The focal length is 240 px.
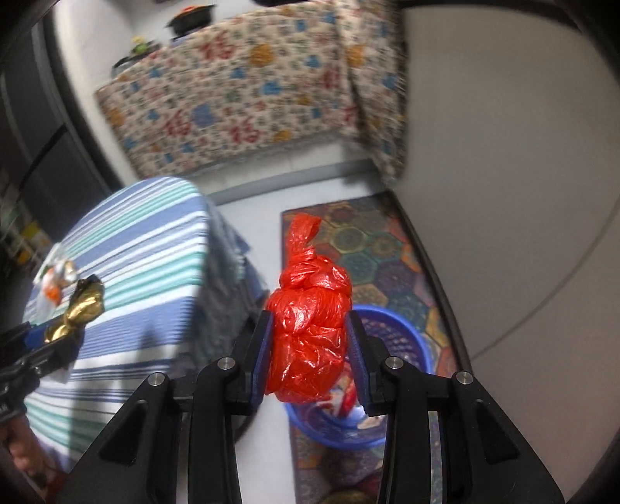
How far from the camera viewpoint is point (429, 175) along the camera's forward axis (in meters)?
0.494

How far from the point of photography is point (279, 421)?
514 mm

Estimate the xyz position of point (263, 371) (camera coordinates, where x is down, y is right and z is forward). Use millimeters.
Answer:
(45, -17, 83)

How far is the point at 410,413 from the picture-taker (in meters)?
0.054

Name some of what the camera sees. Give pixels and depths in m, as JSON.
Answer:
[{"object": "knotted red plastic bag", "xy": [308, 322], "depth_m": 0.113}, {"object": "blue plastic basket", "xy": [399, 330], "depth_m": 0.391}, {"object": "patterned hexagon rug", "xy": [372, 248], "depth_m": 0.793}]

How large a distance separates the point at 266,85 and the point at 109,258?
713 mm

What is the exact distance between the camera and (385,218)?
0.867m

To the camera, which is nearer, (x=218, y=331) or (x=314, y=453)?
(x=218, y=331)

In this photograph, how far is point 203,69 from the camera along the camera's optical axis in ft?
1.846

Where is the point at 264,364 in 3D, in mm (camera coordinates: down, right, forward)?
(43, -17, 87)

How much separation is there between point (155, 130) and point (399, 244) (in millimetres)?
1024

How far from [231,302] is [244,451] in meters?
0.442

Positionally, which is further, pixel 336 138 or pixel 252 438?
pixel 336 138

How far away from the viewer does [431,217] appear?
54.2cm

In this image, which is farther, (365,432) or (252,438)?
(252,438)

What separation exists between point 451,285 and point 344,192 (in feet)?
2.079

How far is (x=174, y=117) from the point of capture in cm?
68.0

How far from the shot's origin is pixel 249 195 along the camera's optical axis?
107.8cm
